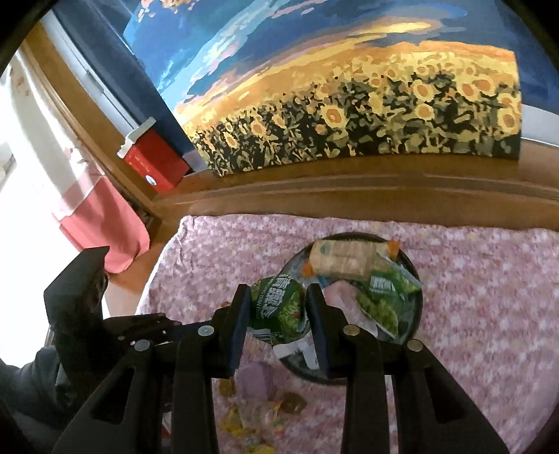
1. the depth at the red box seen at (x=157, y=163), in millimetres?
Roughly 521 millimetres
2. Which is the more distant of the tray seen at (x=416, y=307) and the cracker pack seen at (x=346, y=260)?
The cracker pack
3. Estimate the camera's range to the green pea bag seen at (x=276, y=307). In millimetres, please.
Roughly 108 millimetres
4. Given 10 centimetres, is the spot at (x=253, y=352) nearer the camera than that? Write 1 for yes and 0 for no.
0
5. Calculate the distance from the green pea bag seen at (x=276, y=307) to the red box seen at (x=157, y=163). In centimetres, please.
Roughly 59 centimetres
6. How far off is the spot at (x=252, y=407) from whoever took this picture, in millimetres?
Roughly 162 millimetres
